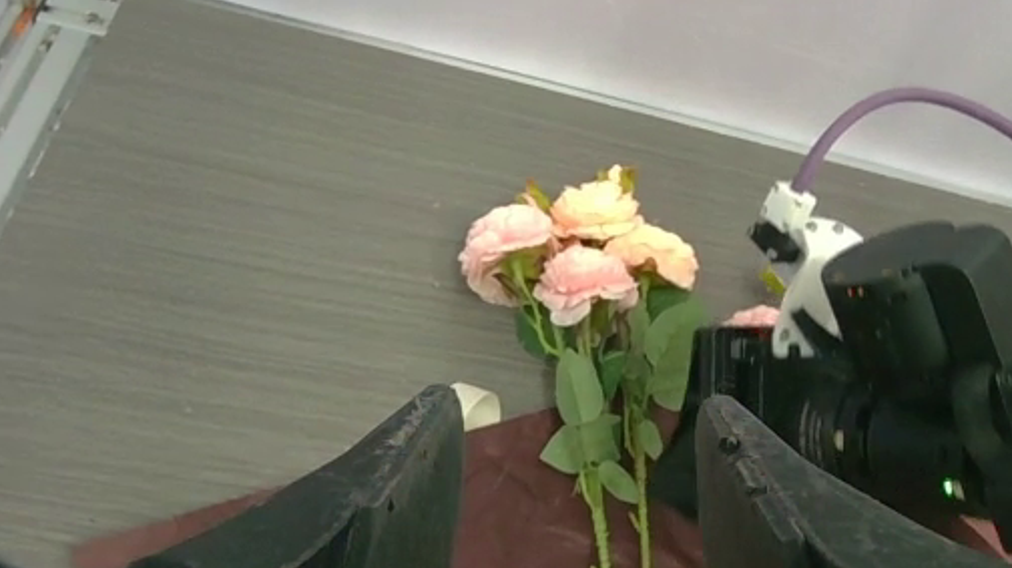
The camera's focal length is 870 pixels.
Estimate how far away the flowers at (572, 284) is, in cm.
60.4
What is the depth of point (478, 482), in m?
0.559
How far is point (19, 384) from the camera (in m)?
0.509
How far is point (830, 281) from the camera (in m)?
0.346
